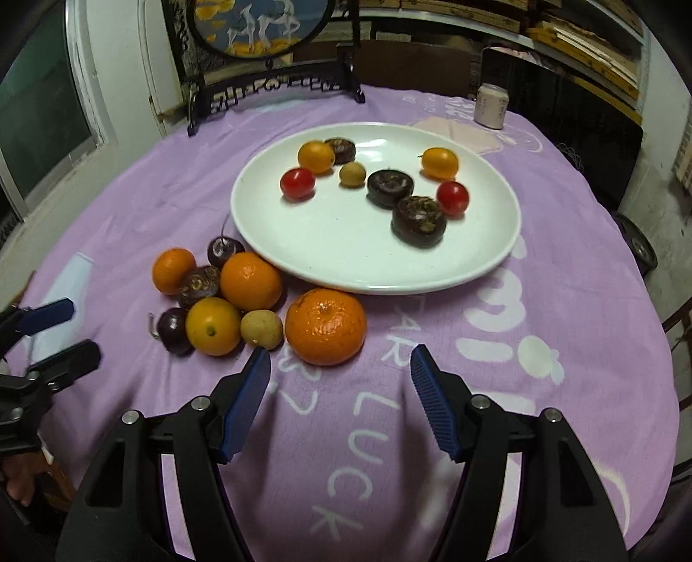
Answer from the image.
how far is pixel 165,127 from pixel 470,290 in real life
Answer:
Roughly 1635 mm
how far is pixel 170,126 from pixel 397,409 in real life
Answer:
Roughly 1670 mm
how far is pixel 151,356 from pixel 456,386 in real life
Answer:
Roughly 189 mm
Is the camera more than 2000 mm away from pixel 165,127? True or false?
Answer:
False
